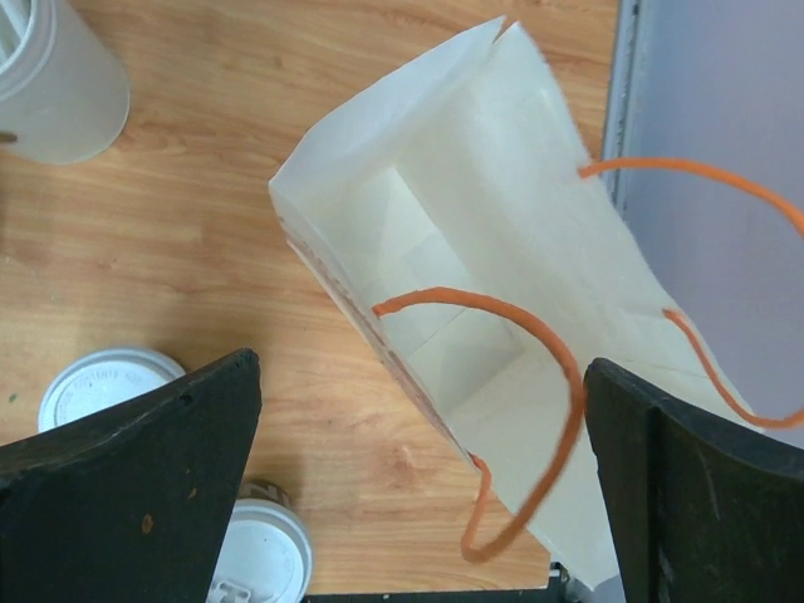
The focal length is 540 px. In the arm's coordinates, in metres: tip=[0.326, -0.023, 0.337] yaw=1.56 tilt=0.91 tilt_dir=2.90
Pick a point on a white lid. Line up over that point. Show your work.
White lid: at (116, 373)
Where the gripper would land: (331, 318)
Error right in the picture ≈ -0.137 m
Error up in the picture ≈ -0.027 m
Picture right, in the arm's axes = (cos(yaw), sin(yaw)) = (cos(1.56), sin(1.56)) = (0.011, 1.000)
Picture up, in the arm's axes = (-sin(yaw), cos(yaw)) = (-1.000, 0.011)
Move = error right × picture right + error up × picture up = -0.137 × (0.011, 1.000) + (-0.027) × (-1.000, 0.011) = (0.025, -0.137) m
Goal = tip + move = (0.326, -0.023) + (0.025, -0.137) = (0.351, -0.160) m
Length of the move = √(0.025² + (-0.137)²) = 0.139 m
Lined up already (within 0.02 m)? 0.139 ≥ 0.02, so no
